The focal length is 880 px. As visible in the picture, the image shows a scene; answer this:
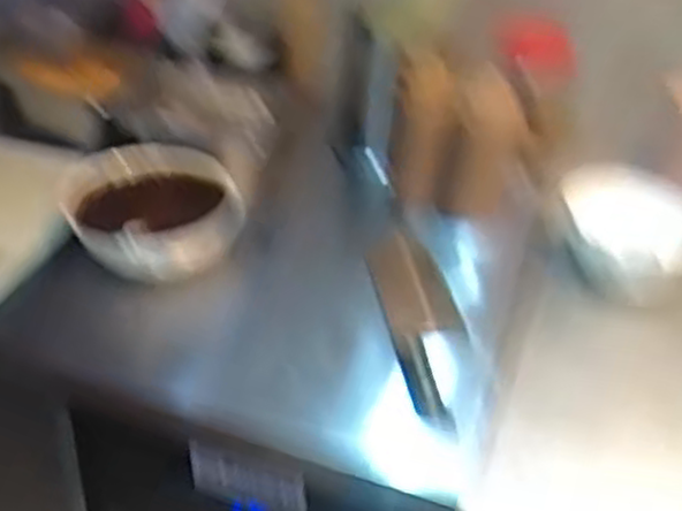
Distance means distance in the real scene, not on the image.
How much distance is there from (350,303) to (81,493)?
13.61 inches

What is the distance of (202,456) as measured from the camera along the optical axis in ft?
2.654

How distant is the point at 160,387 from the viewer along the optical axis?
30.79 inches

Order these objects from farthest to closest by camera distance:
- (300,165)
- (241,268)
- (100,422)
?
(300,165) → (241,268) → (100,422)

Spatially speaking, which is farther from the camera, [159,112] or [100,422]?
[159,112]

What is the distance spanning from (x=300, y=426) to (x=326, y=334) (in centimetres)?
11.8

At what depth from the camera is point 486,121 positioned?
3.239 feet

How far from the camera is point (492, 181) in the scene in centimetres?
106.8

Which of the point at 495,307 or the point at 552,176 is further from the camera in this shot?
the point at 552,176

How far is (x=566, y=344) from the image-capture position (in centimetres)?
91.1

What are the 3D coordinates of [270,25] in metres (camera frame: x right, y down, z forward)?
(-0.098, -0.318, 1.216)

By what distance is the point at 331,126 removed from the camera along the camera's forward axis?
51.72 inches

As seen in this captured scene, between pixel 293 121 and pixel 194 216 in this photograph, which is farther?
pixel 293 121

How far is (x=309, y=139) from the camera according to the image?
4.383 feet

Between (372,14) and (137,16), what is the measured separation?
1.223ft

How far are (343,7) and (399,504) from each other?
0.654 meters

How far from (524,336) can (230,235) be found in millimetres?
320

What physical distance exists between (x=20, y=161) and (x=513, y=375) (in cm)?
59.9

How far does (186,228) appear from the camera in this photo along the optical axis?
919 millimetres

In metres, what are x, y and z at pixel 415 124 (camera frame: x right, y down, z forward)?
(0.085, -0.150, 1.013)

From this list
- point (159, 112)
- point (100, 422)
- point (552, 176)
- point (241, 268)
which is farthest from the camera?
point (552, 176)

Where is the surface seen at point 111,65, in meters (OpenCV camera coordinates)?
(-0.290, -0.240, 1.101)

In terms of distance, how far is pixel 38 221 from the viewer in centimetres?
93.5
